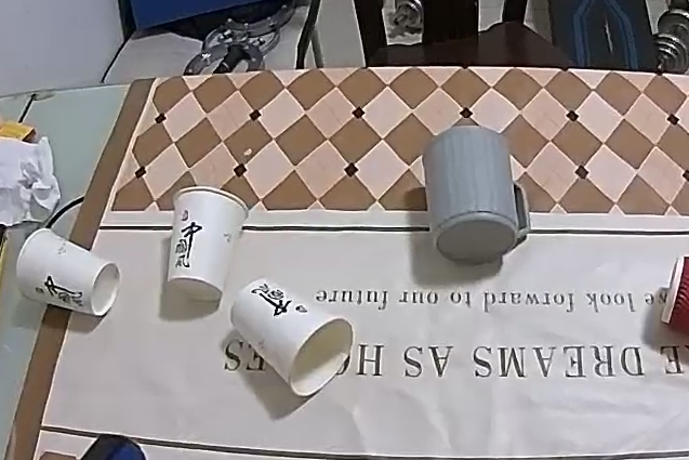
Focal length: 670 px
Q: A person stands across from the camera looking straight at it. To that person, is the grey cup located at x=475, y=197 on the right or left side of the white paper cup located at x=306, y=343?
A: left
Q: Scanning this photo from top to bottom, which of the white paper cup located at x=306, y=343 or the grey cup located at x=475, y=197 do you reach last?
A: the white paper cup
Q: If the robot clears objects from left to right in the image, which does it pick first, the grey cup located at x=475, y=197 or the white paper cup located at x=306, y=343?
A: the white paper cup
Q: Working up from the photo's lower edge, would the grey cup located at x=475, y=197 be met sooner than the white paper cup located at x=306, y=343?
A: no
